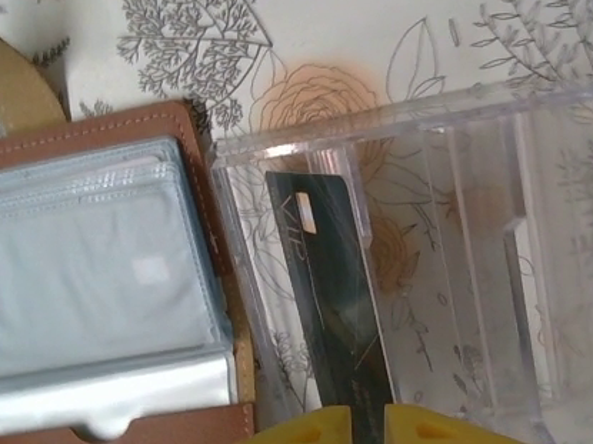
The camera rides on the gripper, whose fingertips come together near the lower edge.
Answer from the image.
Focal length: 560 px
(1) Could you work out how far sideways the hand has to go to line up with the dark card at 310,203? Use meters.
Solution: 0.013 meters to the left.
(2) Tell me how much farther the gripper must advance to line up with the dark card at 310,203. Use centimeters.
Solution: ~5.8 centimeters.
